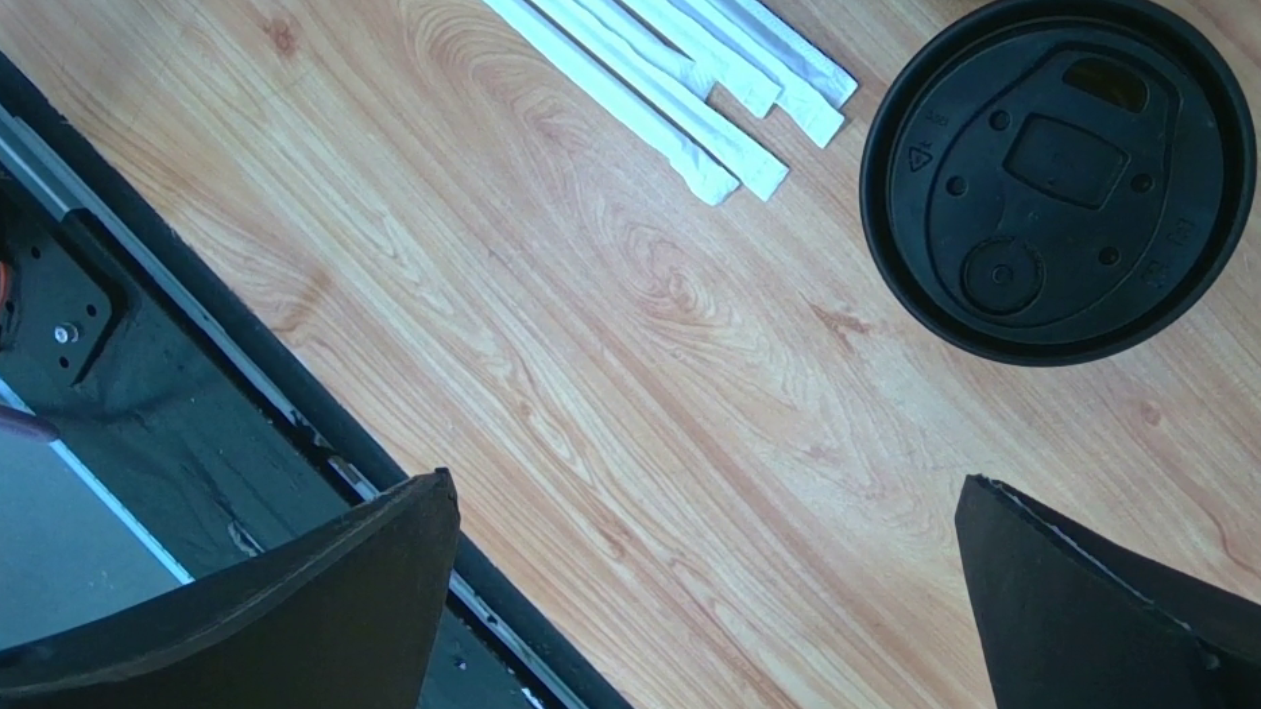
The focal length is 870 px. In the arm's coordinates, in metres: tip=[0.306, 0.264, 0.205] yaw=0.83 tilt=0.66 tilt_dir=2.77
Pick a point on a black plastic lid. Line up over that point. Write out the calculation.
Black plastic lid: at (1058, 175)
Where the gripper would land: (850, 306)
Offset right in the image ~ 0.060 m
Offset up in the image ~ 0.050 m
Image right, in the arm's axes = (cos(yaw), sin(yaw)) = (cos(0.83), sin(0.83)) = (0.675, 0.738)
Image up, in the arm's axes = (-sin(yaw), cos(yaw)) = (-0.738, 0.675)
Move = offset right * image right + offset up * image up = 0.060 * (0.675, 0.738) + 0.050 * (-0.738, 0.675) = (0.004, 0.078) m
Target = tip + move = (0.306, 0.264) + (0.004, 0.078) = (0.310, 0.342) m
Distance to move = sqrt(0.004**2 + 0.078**2) = 0.078 m
Lined up to begin with (within 0.02 m)? 0.078 >= 0.02, so no
